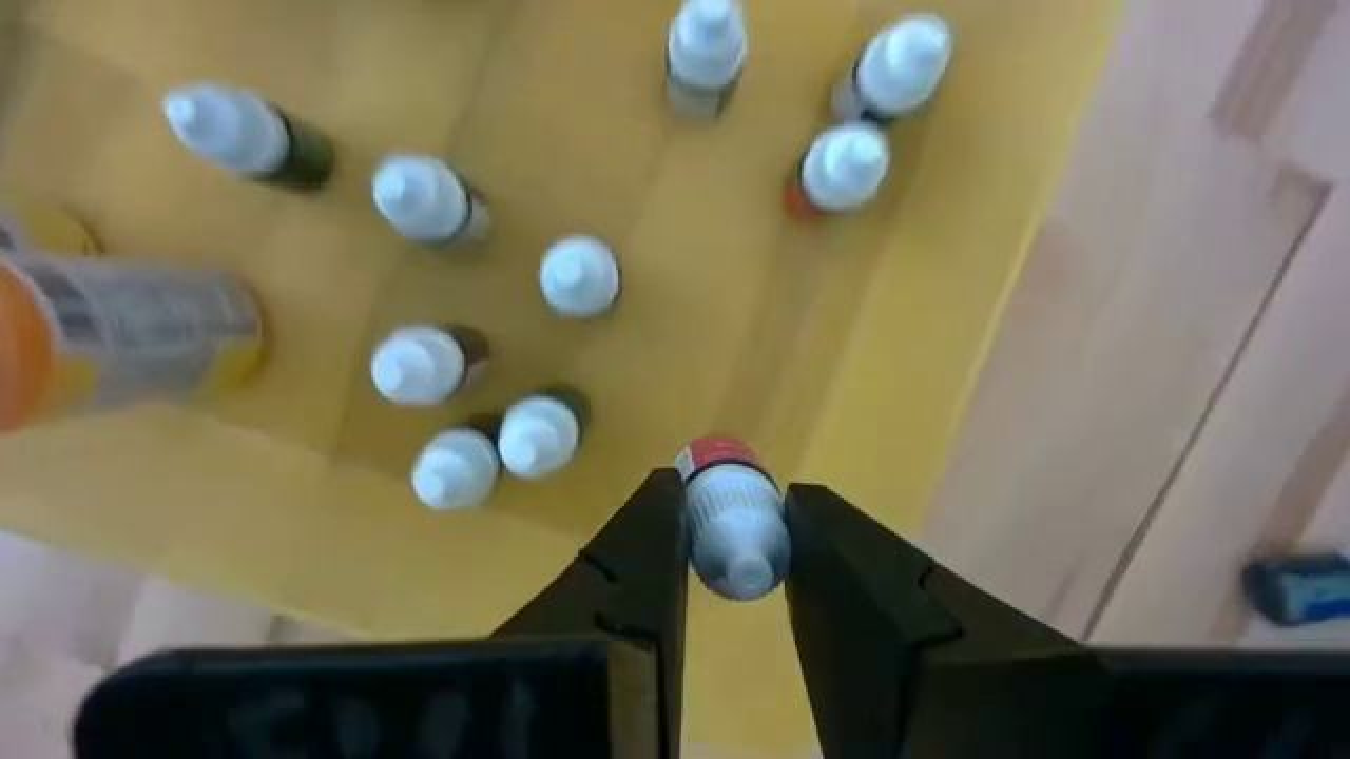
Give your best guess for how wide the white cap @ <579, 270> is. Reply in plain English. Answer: The real width of the white cap @ <579, 270> is roughly 1.8 centimetres.
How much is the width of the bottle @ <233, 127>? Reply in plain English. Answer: A grasp on the bottle @ <233, 127> requires a jaw opening of about 1.7 centimetres.
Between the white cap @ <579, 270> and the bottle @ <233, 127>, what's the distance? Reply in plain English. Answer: The estimated distance from the bottle @ <233, 127> to the white cap @ <579, 270> is 8.0 centimetres.
